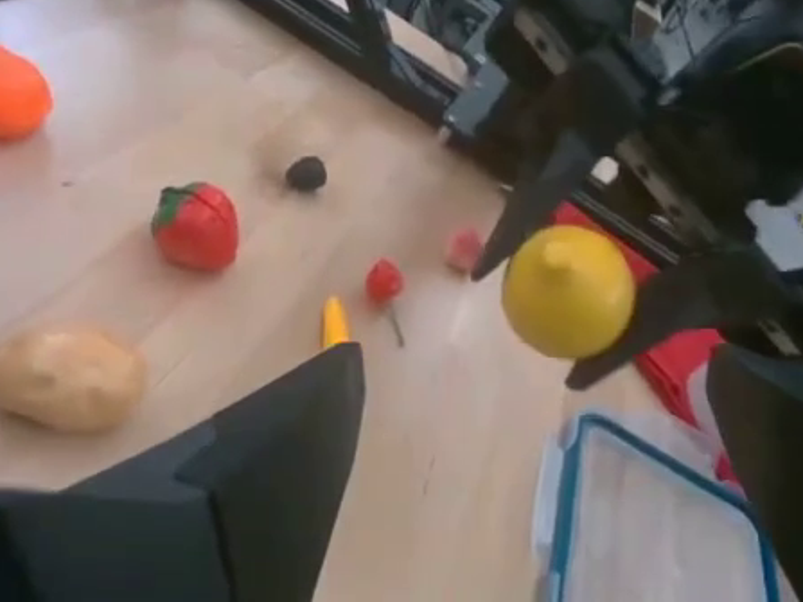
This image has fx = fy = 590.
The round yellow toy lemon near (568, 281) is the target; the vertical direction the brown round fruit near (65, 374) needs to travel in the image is up.
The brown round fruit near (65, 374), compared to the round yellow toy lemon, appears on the left side in the image.
